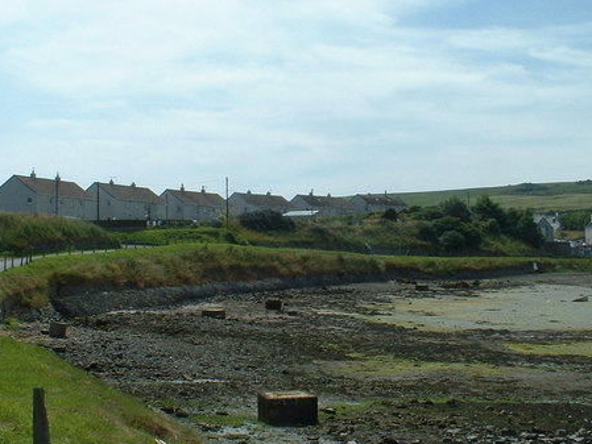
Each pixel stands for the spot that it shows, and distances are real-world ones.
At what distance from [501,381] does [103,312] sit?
28.4m

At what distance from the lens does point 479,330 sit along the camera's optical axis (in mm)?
41914

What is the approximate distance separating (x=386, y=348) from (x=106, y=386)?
16380 mm

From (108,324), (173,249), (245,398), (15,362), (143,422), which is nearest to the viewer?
(143,422)

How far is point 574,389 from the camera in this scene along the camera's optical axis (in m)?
24.0

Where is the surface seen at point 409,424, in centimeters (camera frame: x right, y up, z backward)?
(245, -440, -1843)

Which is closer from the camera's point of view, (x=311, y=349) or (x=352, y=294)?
(x=311, y=349)

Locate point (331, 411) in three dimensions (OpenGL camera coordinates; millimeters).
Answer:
(826, -4410, -19724)

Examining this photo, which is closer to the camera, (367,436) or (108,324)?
(367,436)

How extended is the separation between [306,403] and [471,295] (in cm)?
5581

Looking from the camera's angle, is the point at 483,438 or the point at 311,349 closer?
the point at 483,438

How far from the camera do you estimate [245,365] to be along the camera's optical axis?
2803cm

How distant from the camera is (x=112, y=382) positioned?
22966mm

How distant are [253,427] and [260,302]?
41954 mm

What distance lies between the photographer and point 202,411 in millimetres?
19613

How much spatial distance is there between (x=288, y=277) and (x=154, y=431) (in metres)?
63.4

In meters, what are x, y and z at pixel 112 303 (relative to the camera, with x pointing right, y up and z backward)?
(-10.96, -4.89, -50.62)

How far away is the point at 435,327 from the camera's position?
43448mm

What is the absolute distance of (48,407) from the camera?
13.1 m

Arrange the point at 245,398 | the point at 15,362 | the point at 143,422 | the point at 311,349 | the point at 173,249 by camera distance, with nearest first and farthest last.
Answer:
the point at 143,422
the point at 15,362
the point at 245,398
the point at 311,349
the point at 173,249

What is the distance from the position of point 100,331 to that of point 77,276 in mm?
13752

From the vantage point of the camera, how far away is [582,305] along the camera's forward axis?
61.8 meters

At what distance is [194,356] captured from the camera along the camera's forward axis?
98.0 ft
